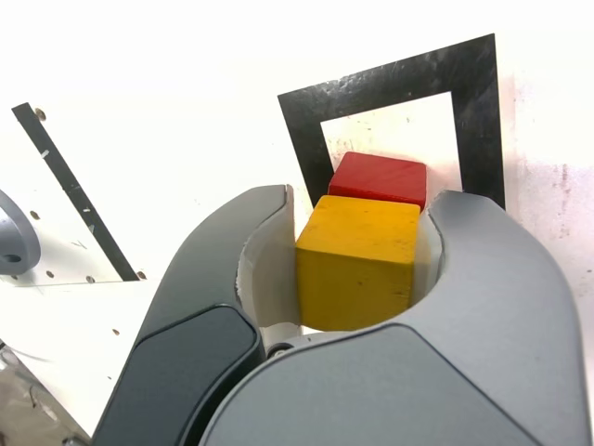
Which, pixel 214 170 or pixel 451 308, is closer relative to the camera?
pixel 451 308

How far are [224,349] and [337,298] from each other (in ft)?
0.201

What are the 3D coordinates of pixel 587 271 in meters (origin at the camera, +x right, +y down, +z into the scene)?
(0.146, 0.024, 0.180)

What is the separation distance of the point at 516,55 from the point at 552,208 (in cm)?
7.3

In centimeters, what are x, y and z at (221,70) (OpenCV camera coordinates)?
(-3.8, -7.9, 18.5)

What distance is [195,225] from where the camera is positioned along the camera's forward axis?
248 millimetres

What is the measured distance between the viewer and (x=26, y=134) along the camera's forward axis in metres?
0.253

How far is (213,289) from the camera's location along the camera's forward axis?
0.078 m

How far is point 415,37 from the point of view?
0.498 feet

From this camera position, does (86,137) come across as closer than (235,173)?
No

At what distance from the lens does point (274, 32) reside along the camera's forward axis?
0.551 feet

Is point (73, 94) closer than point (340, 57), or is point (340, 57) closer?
point (340, 57)

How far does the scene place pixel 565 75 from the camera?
0.142 m

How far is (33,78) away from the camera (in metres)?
0.226

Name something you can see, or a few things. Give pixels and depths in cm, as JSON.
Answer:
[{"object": "red cube", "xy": [380, 179], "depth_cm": 15.8}, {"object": "yellow cube", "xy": [357, 265], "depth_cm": 11.4}, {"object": "narrow black strip", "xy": [75, 186], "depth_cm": 26.6}]

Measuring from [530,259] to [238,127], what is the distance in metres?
0.161

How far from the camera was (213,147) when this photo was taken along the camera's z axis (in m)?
0.211

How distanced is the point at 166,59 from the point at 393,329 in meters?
0.188
